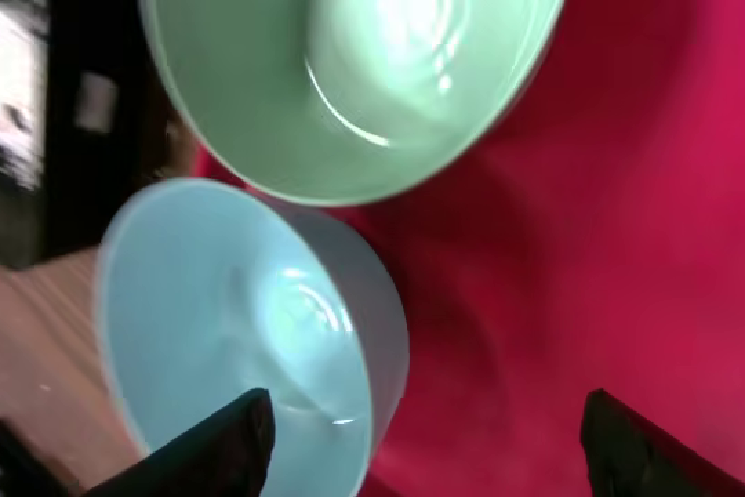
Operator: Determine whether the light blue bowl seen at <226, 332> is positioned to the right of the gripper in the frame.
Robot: No
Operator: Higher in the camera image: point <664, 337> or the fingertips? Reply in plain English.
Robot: In the camera image, point <664, 337> appears higher than the fingertips.
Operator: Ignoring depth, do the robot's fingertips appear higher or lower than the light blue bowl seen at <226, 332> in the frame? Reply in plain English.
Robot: In the frame, the robot's fingertips appear lower than the light blue bowl seen at <226, 332>.
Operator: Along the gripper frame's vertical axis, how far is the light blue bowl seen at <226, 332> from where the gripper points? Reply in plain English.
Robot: The up/down move of the end effector in its own frame that lines it up with the light blue bowl seen at <226, 332> is 3.6 cm down.
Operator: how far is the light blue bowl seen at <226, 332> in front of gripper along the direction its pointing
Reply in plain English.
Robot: Moving straight along its axis, the tool tip reaches the level of the light blue bowl seen at <226, 332> after 8.0 cm.
